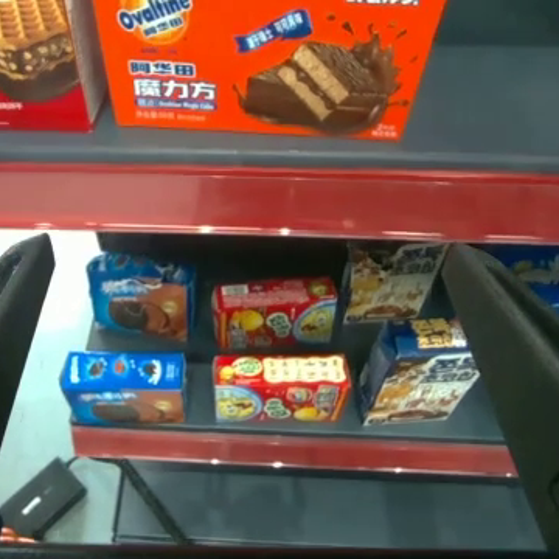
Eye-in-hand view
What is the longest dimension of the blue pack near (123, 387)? Looks like 11.8 centimetres.
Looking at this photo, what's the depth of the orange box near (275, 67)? 24.5 centimetres from the camera.
